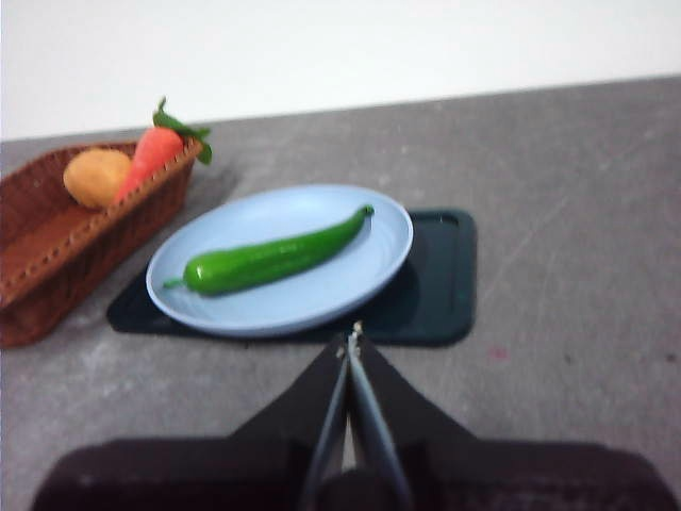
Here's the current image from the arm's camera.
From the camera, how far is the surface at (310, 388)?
About 9.7 cm from the camera.

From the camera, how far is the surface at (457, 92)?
About 69.8 cm from the camera.

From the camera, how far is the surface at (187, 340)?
About 33.4 cm from the camera.

